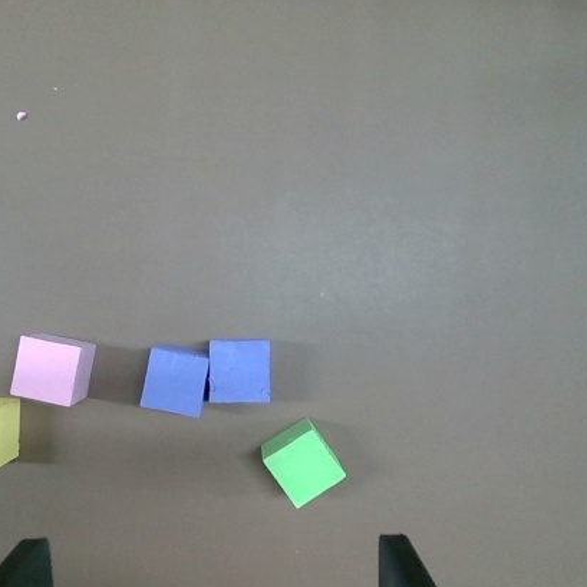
A curtain drawn across the picture starting from the left side would cover which first, the pink block at (53,366) or the green block at (299,459)?
Answer: the pink block
Is it true that the purple block at (178,371) is anywhere but the right half of the image?
Answer: yes
Which direction, left or right from the camera's perspective, does the pink block at (53,366) travel if someone pushes it directly toward the green block at (299,459)?
Answer: right
If a tool sits on the right side of the purple block at (178,371) in the camera's view and pushes it sideways, will the purple block at (178,371) move away from the gripper?
Answer: yes
